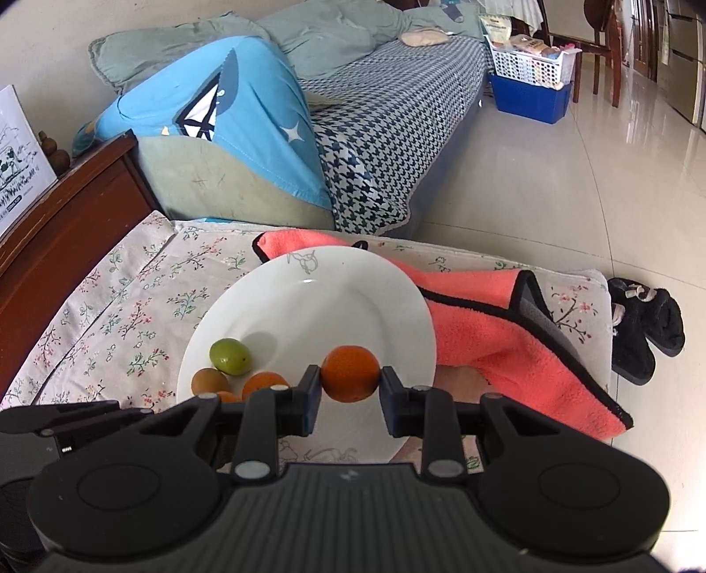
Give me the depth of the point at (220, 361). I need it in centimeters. 22.4
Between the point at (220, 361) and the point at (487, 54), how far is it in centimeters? 175.6
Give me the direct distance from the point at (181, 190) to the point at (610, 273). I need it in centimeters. 89.3
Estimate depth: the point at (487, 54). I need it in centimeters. 118.6
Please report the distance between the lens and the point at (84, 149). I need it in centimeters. 46.0
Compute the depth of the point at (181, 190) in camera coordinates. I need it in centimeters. 43.4
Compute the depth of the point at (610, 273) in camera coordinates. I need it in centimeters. 59.2
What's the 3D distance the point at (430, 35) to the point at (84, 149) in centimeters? 133.1
